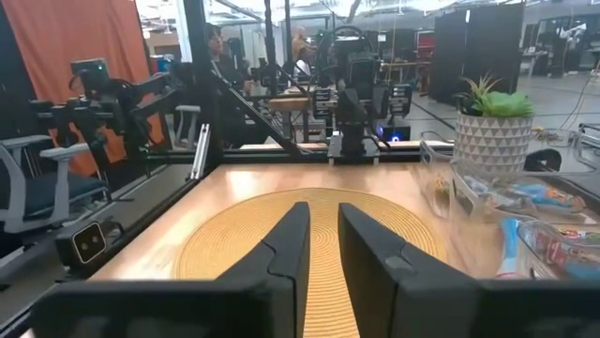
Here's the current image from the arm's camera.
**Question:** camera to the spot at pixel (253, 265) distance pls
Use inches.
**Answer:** Around 2.5 in.

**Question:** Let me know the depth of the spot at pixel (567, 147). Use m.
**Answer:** Around 0.618 m.

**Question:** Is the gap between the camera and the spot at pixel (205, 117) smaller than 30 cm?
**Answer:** No.

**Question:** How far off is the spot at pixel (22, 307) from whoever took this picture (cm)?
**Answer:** Around 33.9 cm.

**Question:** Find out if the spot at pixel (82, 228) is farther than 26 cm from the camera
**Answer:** Yes.

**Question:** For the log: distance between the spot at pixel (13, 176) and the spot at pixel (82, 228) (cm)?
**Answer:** Around 151.6 cm.

